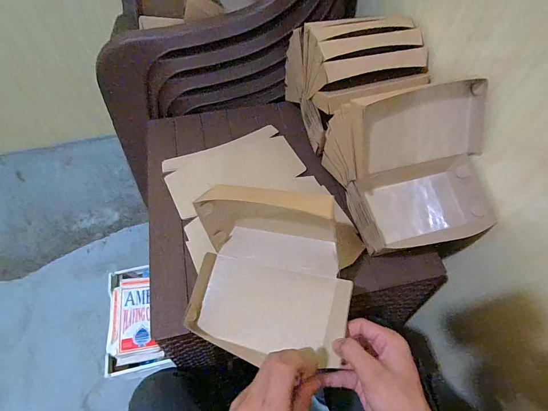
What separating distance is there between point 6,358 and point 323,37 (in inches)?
49.02

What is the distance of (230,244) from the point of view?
0.480 meters

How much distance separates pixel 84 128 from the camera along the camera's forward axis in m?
1.447

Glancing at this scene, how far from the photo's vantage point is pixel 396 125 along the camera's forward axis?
1.502ft

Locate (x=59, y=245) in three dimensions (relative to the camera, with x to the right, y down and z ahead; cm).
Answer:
(-80.1, 14.8, 119.2)

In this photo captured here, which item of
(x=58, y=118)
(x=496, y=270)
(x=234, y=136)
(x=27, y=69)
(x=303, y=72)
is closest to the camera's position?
(x=496, y=270)

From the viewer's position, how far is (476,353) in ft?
1.863

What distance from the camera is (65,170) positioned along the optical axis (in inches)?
54.25

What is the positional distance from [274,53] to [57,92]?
1.142 metres

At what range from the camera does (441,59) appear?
1.653 ft

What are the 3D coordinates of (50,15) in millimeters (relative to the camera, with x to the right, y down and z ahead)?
(-802, -683, 1148)

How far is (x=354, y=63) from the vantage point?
0.507 m

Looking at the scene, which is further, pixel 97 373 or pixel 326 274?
pixel 97 373

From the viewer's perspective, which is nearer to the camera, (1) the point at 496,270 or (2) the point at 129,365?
(1) the point at 496,270

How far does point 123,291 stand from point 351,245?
755mm

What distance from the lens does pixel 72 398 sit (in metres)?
0.911

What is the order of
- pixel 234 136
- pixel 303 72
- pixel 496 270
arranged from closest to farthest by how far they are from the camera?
pixel 496 270 → pixel 303 72 → pixel 234 136

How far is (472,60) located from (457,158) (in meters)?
0.141

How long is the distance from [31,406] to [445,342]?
1107 millimetres

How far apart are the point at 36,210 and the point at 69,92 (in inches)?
20.23

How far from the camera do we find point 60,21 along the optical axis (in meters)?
1.164

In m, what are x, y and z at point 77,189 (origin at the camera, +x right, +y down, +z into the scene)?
(-0.814, -0.067, 1.325)
